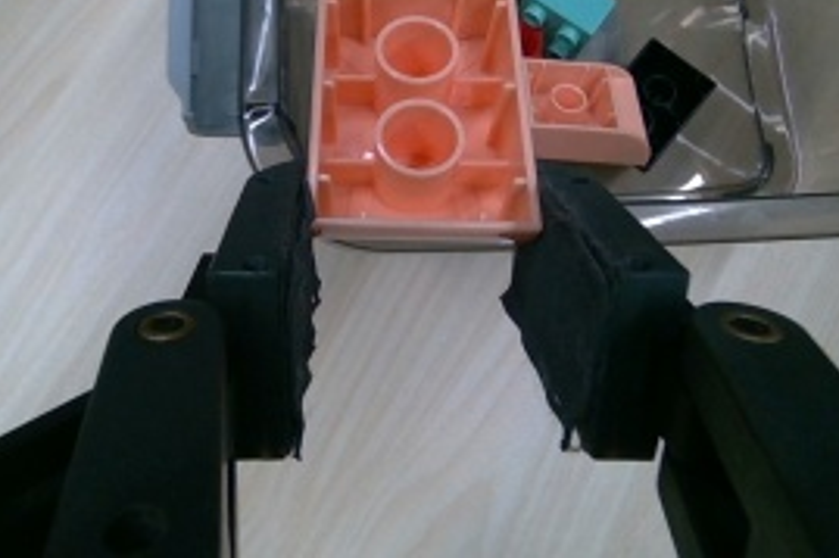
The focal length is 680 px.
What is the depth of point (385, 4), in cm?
11.8
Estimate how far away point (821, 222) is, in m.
0.156
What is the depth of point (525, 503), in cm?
26.4
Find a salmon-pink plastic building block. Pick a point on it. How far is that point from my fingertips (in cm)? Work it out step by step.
Where the fingertips would meet: at (415, 229), depth ≈ 11.4 cm
Salmon-pink plastic building block: at (581, 91), depth ≈ 24.8 cm
Ahead = object depth - fingertip depth = 24.8 - 11.4 = 13.4 cm
Right of the fingertips ≈ 7.2 cm
Down from the fingertips ≈ -4.1 cm
Straight-line distance = sqrt(ahead^2 + right^2 + down^2) = sqrt(13.4^2 + 7.2^2 + (-4.1)^2) = 15.8 cm
